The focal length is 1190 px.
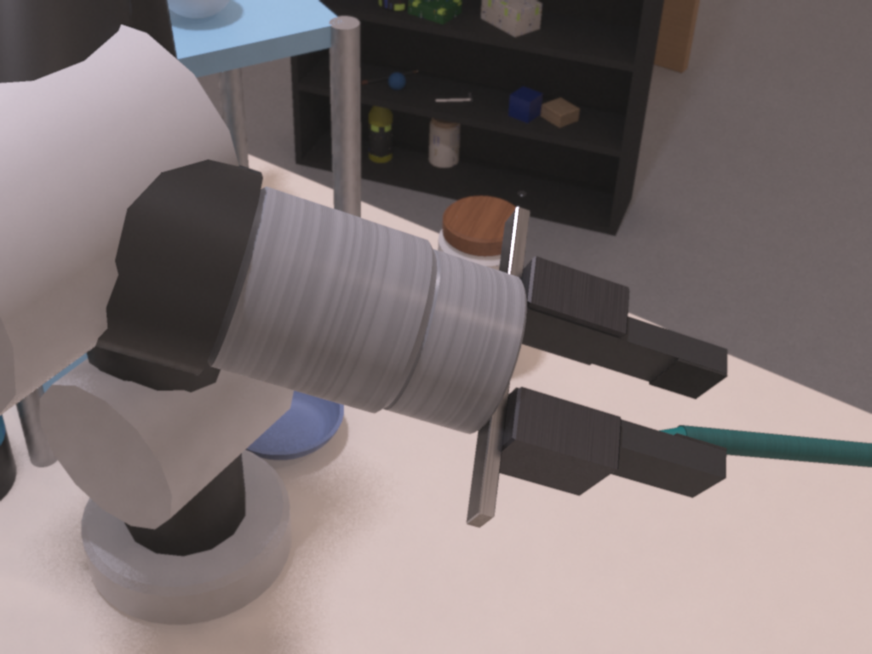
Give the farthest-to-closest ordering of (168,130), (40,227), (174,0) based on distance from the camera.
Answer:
(174,0) → (168,130) → (40,227)

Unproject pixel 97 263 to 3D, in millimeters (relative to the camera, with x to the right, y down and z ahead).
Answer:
(-106, -20, 372)

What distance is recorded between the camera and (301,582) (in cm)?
74.8

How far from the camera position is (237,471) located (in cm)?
71.2

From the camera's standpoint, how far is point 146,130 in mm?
387

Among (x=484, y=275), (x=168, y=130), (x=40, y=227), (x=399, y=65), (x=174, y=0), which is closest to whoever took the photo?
(x=40, y=227)

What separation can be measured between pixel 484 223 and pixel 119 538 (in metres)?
0.321

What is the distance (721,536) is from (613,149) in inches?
72.23

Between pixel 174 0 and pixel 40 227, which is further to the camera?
pixel 174 0

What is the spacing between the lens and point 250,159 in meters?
1.136

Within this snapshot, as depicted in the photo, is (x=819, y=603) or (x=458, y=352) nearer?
(x=458, y=352)

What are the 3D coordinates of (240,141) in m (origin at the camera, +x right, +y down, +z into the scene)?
(-0.165, -0.156, 1.001)

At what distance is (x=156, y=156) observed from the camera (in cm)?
38.7

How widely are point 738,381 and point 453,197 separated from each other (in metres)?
1.890

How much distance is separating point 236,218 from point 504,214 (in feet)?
1.521

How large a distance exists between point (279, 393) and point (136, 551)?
0.134m

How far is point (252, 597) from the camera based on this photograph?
28.67 inches

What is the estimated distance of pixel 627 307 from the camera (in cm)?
46.2

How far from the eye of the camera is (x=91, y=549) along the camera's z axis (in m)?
0.719

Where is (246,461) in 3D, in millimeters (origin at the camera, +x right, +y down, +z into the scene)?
(-124, 89, 779)

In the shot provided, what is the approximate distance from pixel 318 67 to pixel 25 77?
246.4cm

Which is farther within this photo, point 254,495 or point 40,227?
point 254,495

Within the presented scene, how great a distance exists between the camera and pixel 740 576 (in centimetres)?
76.3
